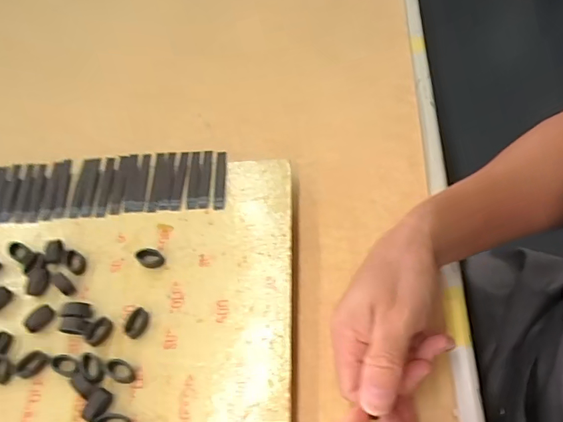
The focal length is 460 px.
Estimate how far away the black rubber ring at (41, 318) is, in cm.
34.4
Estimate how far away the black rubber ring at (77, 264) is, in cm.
36.8
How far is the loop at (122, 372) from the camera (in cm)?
32.0
